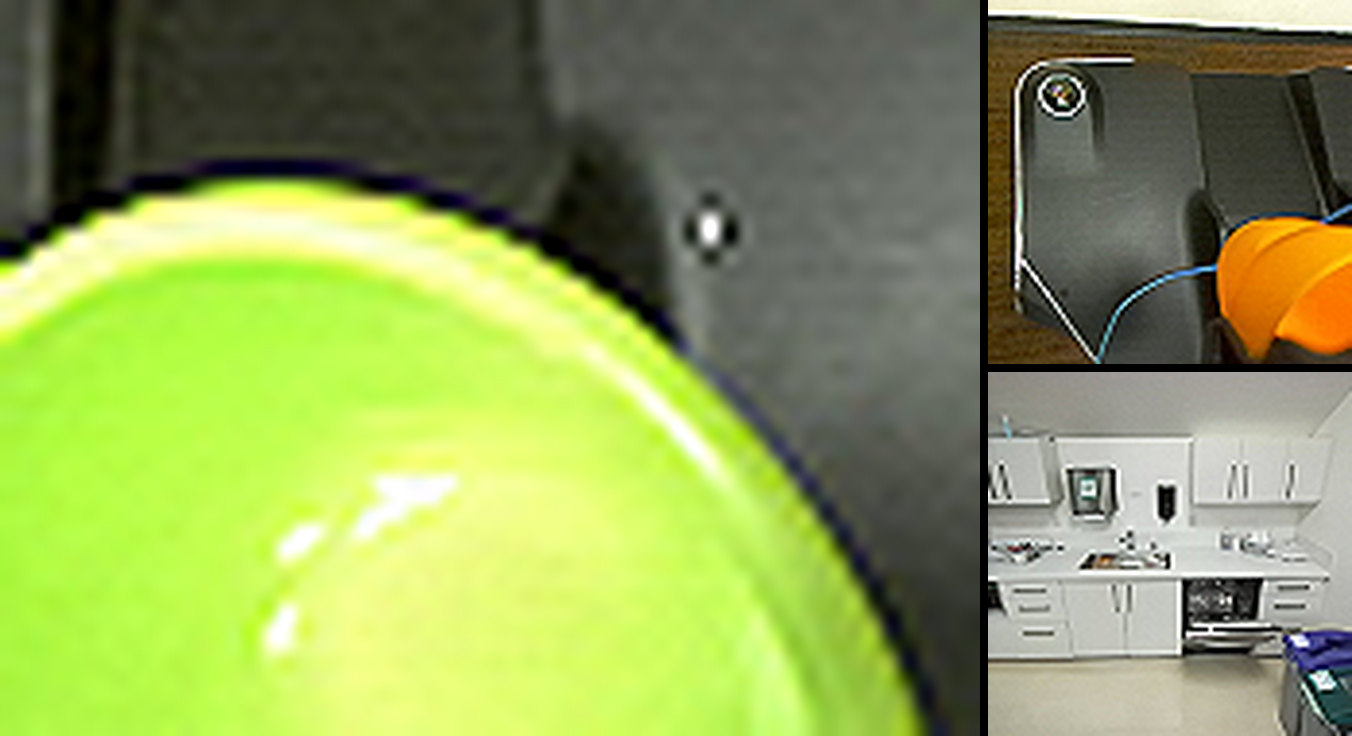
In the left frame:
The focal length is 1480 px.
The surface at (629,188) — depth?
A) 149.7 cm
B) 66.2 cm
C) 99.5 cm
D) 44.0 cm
D
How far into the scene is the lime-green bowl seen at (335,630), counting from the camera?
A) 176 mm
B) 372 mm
A
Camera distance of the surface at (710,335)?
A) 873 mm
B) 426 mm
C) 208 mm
B
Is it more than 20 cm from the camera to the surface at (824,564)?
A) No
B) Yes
A
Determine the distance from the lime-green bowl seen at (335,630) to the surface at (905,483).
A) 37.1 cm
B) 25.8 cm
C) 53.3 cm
B
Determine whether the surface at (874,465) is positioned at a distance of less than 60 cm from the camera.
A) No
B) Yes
B
